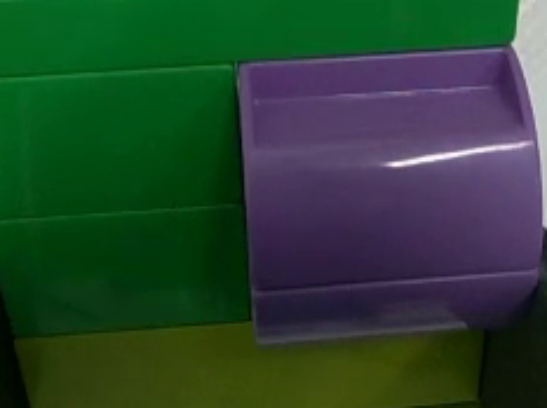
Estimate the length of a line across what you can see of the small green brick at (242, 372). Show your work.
Actual size: about 6.1 cm
Edge pixels: (29, 388), (479, 355)
Size in the image = sqrt((479 - 29)^2 + (388 - 355)^2) = 451 px
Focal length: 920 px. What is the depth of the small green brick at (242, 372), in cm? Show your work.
Depth = focal length * actual size / size in the image = 920 * 6.1 / 451 = 12.4 cm
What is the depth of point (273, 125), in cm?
9.9
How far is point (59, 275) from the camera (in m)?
0.115
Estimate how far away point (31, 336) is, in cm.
12.0
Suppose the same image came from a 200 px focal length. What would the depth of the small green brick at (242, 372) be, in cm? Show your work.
Depth = focal length * actual size / size in the image = 200 * 6.1 / 451 = 2.7 cm
